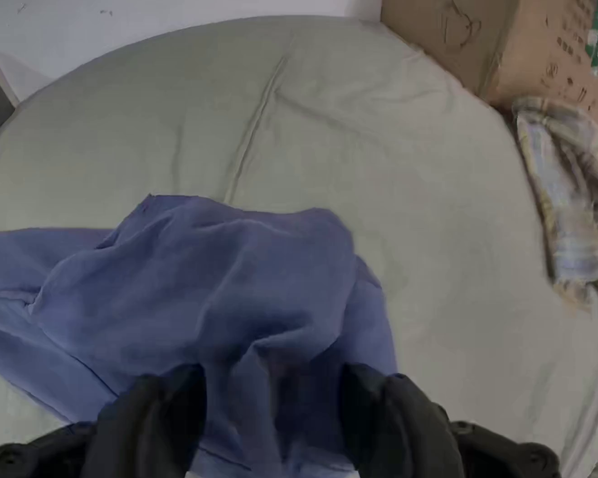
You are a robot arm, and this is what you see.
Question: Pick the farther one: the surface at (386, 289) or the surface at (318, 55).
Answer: The surface at (318, 55)

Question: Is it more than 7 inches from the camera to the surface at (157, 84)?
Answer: Yes

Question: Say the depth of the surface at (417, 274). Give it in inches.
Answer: 6.9 inches

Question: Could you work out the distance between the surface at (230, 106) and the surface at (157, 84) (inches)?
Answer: 7.1 inches

